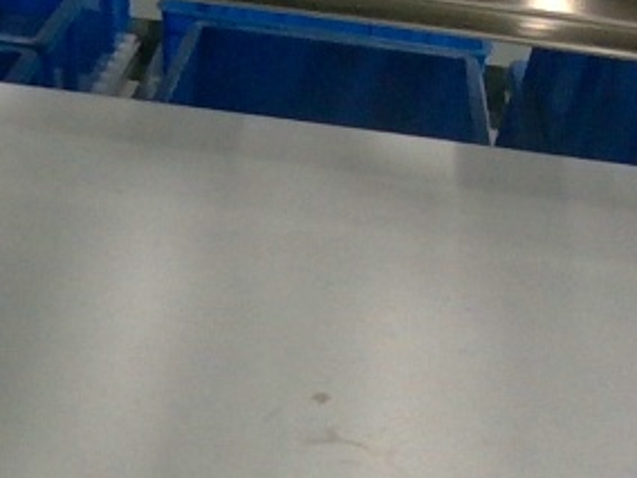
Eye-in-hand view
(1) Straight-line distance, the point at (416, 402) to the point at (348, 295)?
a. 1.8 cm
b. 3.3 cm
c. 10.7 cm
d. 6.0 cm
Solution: d. 6.0 cm
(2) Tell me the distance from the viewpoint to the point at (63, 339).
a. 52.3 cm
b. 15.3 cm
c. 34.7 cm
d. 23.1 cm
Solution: c. 34.7 cm
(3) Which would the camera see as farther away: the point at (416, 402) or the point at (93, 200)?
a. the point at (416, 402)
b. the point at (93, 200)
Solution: b. the point at (93, 200)
